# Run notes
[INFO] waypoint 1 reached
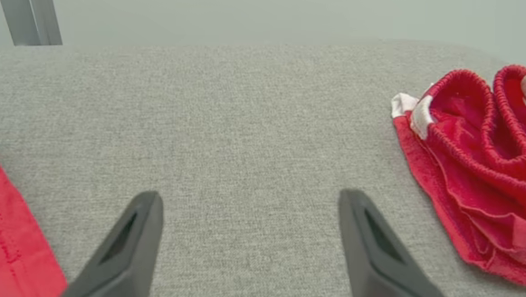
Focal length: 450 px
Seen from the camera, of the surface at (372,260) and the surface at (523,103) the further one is the surface at (523,103).
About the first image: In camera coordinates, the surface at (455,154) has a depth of 24 centimeters.
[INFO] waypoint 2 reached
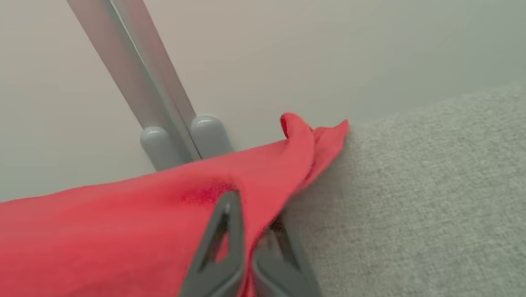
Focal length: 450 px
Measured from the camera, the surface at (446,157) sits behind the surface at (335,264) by 3 centimeters.
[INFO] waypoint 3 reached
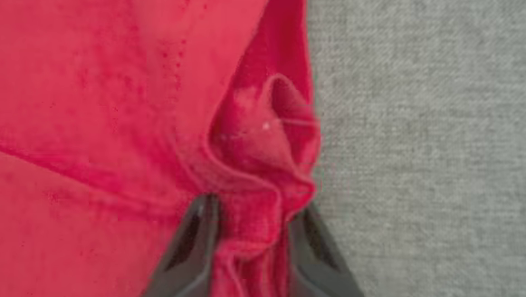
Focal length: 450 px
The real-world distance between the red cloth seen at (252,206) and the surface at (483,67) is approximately 6 centimeters.
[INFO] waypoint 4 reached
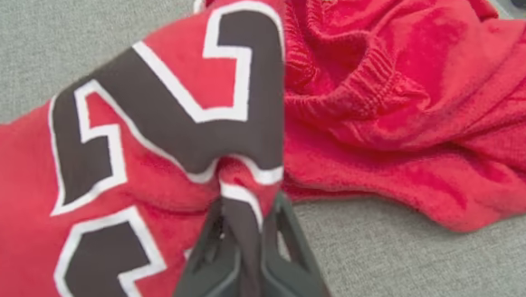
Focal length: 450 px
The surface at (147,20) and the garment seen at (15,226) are 18 centimeters apart.
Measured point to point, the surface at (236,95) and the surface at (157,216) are 4 centimeters apart.
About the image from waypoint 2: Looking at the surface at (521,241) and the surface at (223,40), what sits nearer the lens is the surface at (521,241).
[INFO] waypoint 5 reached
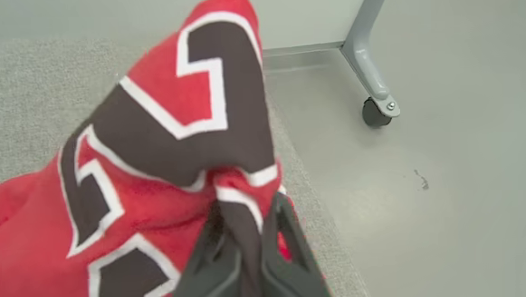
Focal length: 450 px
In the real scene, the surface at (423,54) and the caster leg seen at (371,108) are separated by 31 centimeters, point to point.
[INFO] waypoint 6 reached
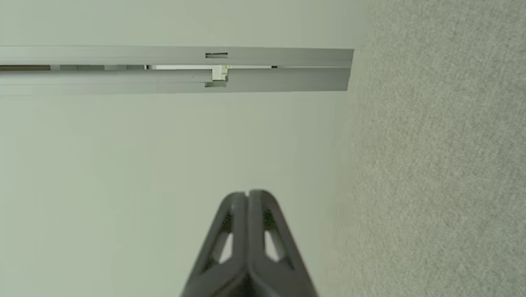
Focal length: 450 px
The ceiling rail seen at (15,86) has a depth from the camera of 70 centimeters.
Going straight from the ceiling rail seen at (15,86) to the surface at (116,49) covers 18 centimeters.
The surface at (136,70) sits 73 centimeters from the camera.
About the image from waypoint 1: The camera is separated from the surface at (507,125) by 25 centimeters.
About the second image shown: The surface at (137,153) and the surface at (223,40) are 20 centimeters apart.
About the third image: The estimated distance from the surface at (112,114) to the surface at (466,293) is 9 centimeters.
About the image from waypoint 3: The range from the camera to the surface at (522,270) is 9 centimeters.
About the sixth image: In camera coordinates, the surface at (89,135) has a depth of 77 centimeters.
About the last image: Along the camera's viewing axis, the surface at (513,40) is 20 centimeters out.
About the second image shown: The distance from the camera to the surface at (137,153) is 58 centimeters.
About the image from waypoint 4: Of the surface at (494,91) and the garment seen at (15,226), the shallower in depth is the garment seen at (15,226).
